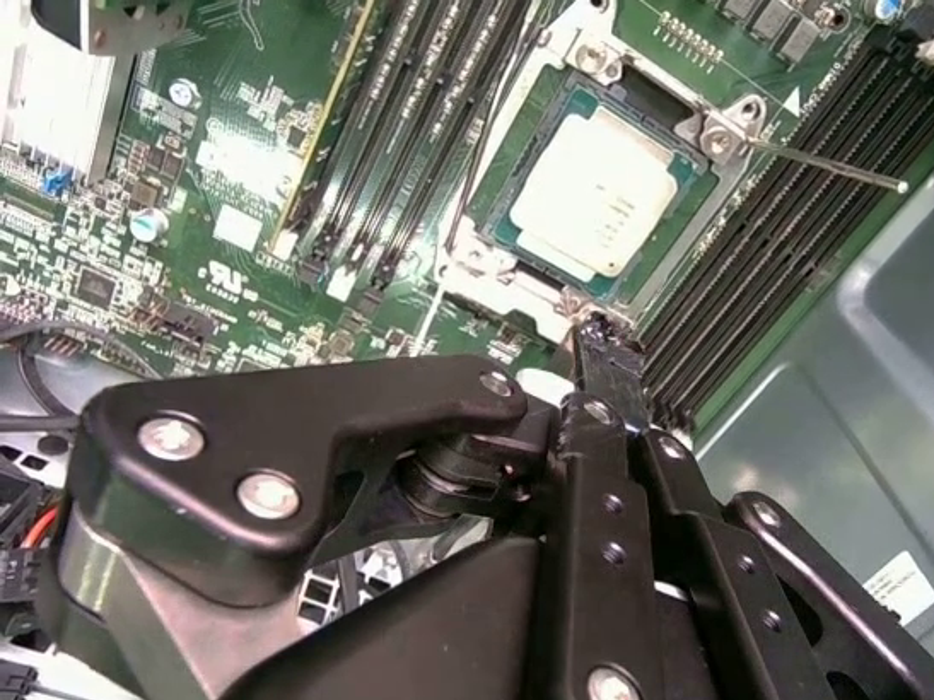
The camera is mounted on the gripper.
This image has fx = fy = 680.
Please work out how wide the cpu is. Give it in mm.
42

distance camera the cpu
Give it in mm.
209

